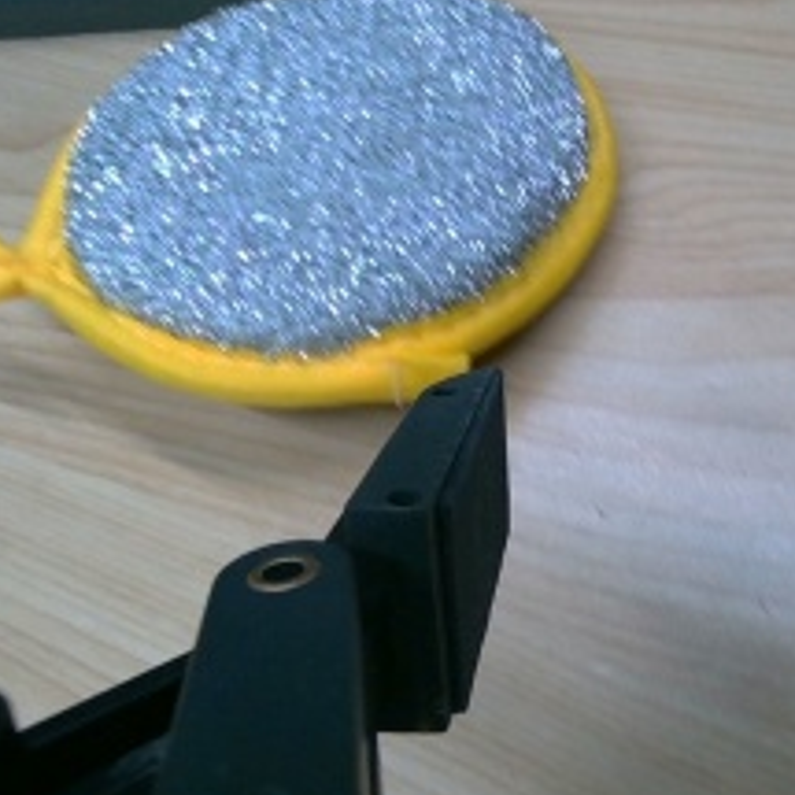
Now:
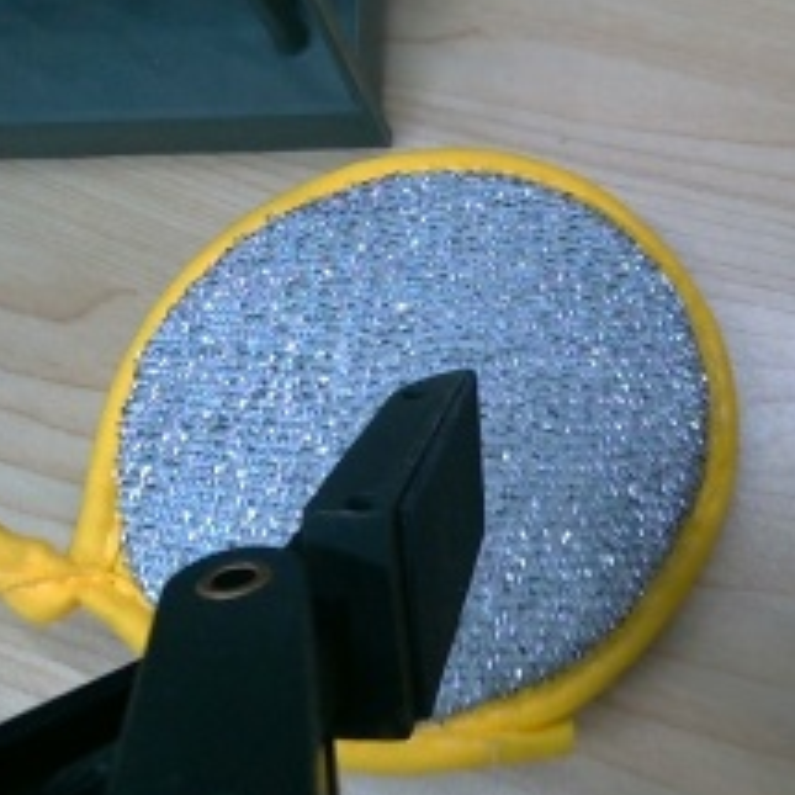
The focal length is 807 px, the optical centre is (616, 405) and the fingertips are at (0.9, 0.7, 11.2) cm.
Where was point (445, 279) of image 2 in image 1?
[368, 44]
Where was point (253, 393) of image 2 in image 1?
[194, 123]
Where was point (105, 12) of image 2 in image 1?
out of view
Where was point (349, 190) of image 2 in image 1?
out of view
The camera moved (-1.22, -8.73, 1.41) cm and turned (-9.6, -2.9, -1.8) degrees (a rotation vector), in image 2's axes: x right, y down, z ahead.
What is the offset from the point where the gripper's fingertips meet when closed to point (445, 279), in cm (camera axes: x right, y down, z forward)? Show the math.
Same point in image 1: (368, 44)
Lens distortion: small
With the camera's turn undone = (368, 44) rotated by (9.6, 2.9, 1.8) degrees = (405, -134)
Disparity in y = -134 - 279 = -413 px
Pixels from centre = -134 - 405 = -539 px
Depth = (focal length × move down - pixels from centre × move ahead) / disparity = (807 × (-8.73) - (-539) × 1.41) / (-413) = (-7045.11 - (-759.99)) / (-413) = -6285.12 / (-413) = 15.2 cm
Right of the camera = (x - centre x) × depth / focal length = (445 - 616) × 15.2 / 807 = -3.2 cm
Down from the camera = (y - centre y) × depth / focal length = (279 - 405) × 15.2 / 807 = -2.4 cm
From the fingertips = (right, down, depth) - fingertips = (-3.2, -2.4, 15.2) - (0.9, 0.7, 11.2) = (-4.1, -3.1, 4.0) cm
Is that point where the fingertips would close? no
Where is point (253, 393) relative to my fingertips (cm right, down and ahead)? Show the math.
Same point in image 1: (194, 123)
Lens distortion: small
With the camera's turn undone = (194, 123) rotated by (9.6, 2.9, 1.8) degrees = (226, -44)
Disparity in y = -44 - 393 = -437 px
Pixels from centre = -44 - 405 = -449 px
Depth = (focal length × move down - pixels from centre × move ahead) / disparity = (807 × (-8.73) - (-449) × 1.41) / (-437) = (-7045.11 - (-633.09)) / (-437) = -6412.02 / (-437) = 14.7 cm
Right of the camera = (x - centre x) × depth / focal length = (253 - 616) × 14.7 / 807 = -6.6 cm
Down from the camera = (y - centre y) × depth / focal length = (393 - 405) × 14.7 / 807 = -0.2 cm
From the fingertips = (right, down, depth) - fingertips = (-6.6, -0.2, 14.7) - (0.9, 0.7, 11.2) = (-7.5, -0.9, 3.5) cm
Is that point where the fingertips would close? no
